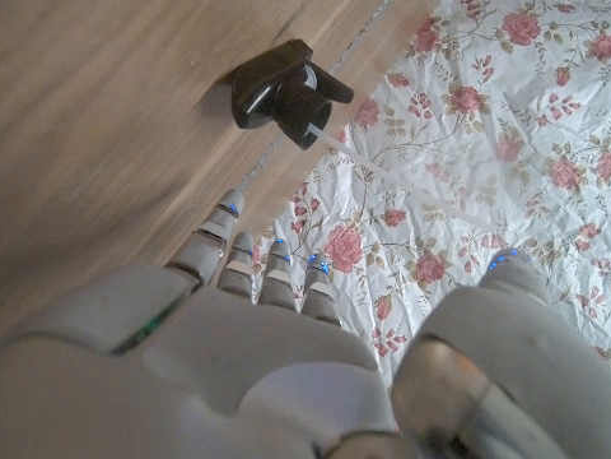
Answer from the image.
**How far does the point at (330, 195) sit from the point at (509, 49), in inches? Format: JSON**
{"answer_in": 18.7}

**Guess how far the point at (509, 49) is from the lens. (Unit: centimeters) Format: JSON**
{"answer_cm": 58.9}

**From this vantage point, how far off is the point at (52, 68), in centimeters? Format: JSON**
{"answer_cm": 9.5}

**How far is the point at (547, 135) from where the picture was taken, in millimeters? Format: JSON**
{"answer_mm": 556}

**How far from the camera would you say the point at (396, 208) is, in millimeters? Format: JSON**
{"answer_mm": 562}

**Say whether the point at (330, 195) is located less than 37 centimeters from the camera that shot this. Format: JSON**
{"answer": false}

